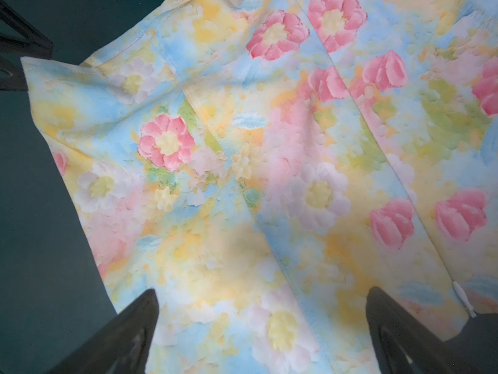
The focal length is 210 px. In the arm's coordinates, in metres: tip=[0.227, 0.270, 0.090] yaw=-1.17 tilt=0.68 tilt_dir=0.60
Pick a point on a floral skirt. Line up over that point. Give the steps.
Floral skirt: pixel (277, 162)
Going straight down, the gripper lands at: (273, 269)
Gap right in the picture ≈ 0.005 m
Gap up in the picture ≈ 0.081 m
Picture right, in the arm's axes = (cos(yaw), sin(yaw)) = (cos(-1.17), sin(-1.17)) = (0.390, -0.921)
Picture up, in the arm's axes = (-sin(yaw), cos(yaw)) = (0.921, 0.390)
Move = gap right × picture right + gap up × picture up = 0.005 × (0.390, -0.921) + 0.081 × (0.921, 0.390) = (0.077, 0.027) m
Goal = tip + move = (0.227, 0.270) + (0.077, 0.027) = (0.304, 0.297) m
Length of the move = √(0.077² + 0.027²) = 0.082 m
Lined up before the move (within 0.02 m)? 0.082 ≥ 0.02, so no
